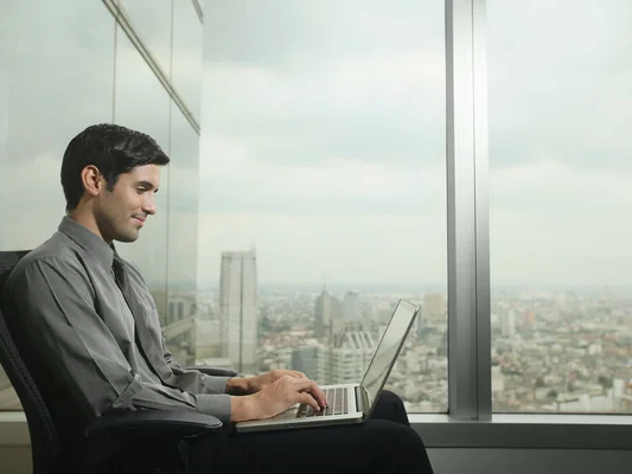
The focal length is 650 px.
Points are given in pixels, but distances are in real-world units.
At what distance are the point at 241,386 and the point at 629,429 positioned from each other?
149 cm

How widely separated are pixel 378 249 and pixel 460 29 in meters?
0.91

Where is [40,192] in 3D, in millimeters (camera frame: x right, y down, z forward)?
(-1032, -167, 2430)

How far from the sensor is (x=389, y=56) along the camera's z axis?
258 cm

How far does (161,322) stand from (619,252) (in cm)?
179

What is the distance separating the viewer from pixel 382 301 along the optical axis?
8.34 feet

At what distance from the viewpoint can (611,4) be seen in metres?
2.57

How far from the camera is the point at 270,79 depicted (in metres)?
2.58

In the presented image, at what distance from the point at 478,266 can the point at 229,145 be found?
1072mm

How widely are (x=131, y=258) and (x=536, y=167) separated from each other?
160cm

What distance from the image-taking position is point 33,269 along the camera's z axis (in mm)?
1421

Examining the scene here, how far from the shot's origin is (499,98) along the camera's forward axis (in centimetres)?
257

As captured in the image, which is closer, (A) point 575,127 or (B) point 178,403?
(B) point 178,403

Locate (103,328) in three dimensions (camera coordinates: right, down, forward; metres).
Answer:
(-0.47, 0.20, 1.44)

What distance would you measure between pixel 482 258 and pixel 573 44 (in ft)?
3.01

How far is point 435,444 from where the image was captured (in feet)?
7.94

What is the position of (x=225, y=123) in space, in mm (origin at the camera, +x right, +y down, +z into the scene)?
(-357, -448, 2576)

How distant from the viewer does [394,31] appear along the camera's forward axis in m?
2.59

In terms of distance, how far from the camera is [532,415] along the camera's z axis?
2522 millimetres

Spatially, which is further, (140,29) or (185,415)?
(140,29)

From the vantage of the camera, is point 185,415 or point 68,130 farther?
point 68,130
